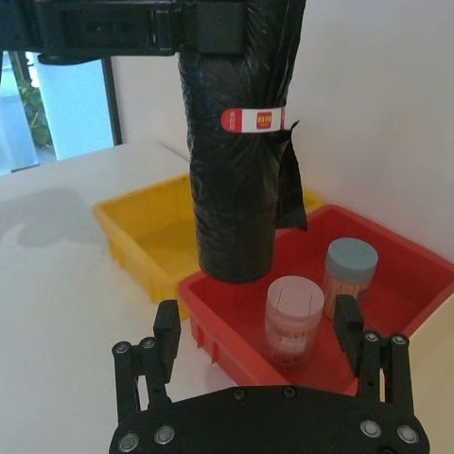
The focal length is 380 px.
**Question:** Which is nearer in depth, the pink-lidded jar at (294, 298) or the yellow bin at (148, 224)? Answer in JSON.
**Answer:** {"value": "pink-lidded jar"}

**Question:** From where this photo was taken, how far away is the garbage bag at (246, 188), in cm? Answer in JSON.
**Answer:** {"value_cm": 17.6}

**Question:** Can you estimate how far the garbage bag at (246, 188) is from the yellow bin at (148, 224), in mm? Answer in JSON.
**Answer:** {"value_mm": 363}

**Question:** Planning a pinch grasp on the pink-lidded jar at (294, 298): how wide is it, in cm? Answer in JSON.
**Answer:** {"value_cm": 4.5}

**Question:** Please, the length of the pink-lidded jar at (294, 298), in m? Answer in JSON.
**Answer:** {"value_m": 0.085}

